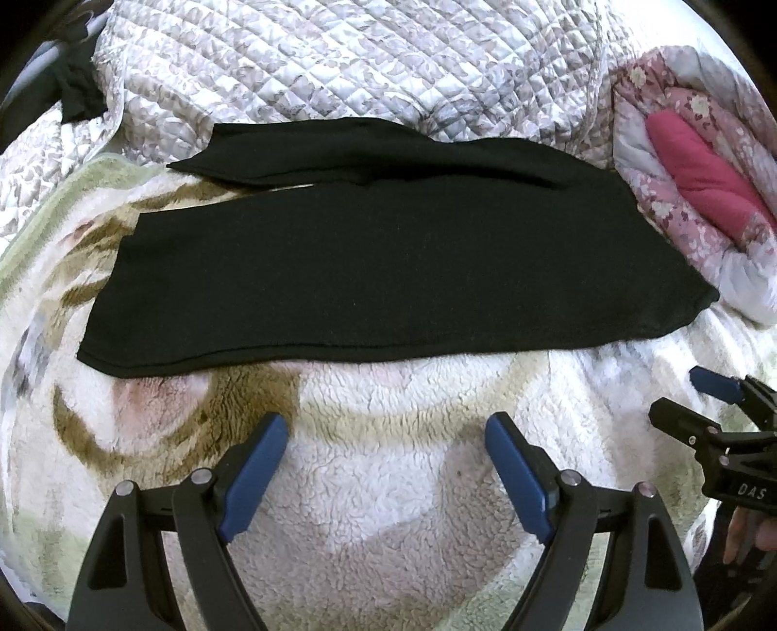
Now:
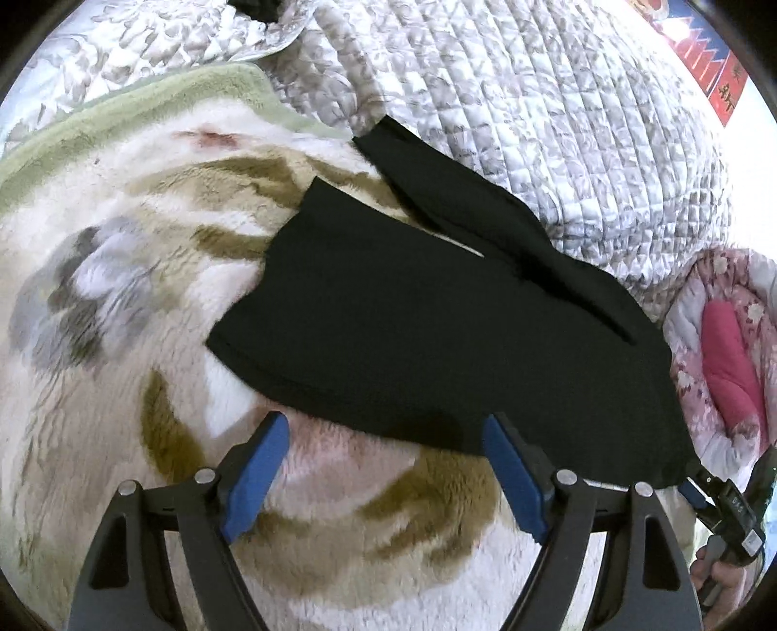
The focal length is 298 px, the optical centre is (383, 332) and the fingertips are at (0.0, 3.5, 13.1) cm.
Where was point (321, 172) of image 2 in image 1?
[145, 207]
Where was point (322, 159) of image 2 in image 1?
[145, 197]
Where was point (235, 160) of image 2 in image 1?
[84, 239]
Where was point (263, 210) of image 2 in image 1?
[103, 260]
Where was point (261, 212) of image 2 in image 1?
[102, 261]
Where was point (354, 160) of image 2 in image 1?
[173, 181]
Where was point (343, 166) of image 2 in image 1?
[164, 192]
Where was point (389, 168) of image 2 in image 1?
[209, 167]
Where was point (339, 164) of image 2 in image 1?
[159, 192]
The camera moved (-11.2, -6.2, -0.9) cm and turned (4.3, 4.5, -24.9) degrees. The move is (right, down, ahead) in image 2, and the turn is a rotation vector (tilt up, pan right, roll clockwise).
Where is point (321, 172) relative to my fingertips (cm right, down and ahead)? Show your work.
In image 1: (145, 207)
Lens distortion: too large to triangulate
Depth ≈ 18.0 cm
Right of the camera ≈ -4.3 cm
Down from the camera ≈ -11.0 cm
From the fingertips = (right, down, depth) - fingertips = (-4.3, -11.0, 18.0) - (0.0, 3.5, 13.1) = (-4.3, -14.5, 4.9) cm
Would closing now pinch that exact spot? no
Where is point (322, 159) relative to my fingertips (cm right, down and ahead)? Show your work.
In image 1: (145, 197)
Lens distortion: too large to triangulate
Depth ≈ 18.2 cm
Right of the camera ≈ -4.3 cm
Down from the camera ≈ -12.2 cm
From the fingertips = (right, down, depth) - fingertips = (-4.3, -12.2, 18.2) - (0.0, 3.5, 13.1) = (-4.3, -15.7, 5.1) cm
Would closing now pinch that exact spot? no
